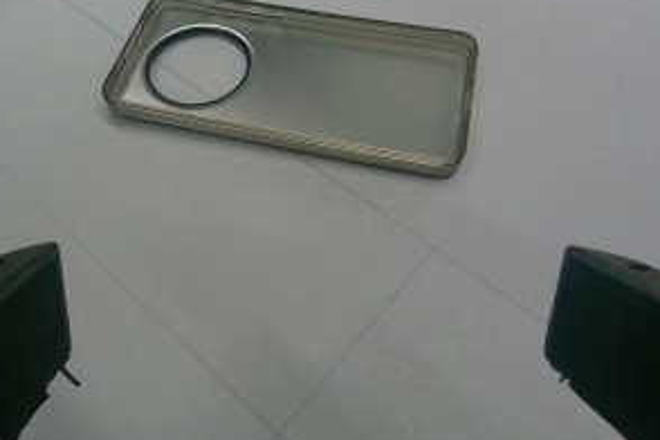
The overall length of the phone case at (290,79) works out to 17.4 centimeters.
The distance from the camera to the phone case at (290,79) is 23.8 centimeters.
